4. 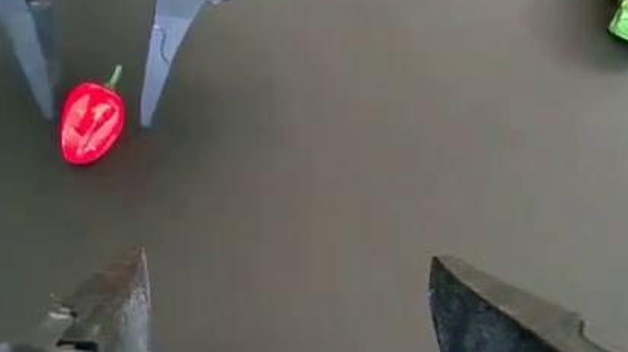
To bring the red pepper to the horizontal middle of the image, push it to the right.
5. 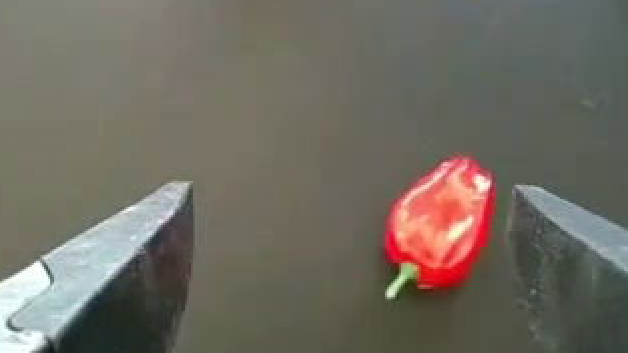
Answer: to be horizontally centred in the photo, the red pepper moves left.
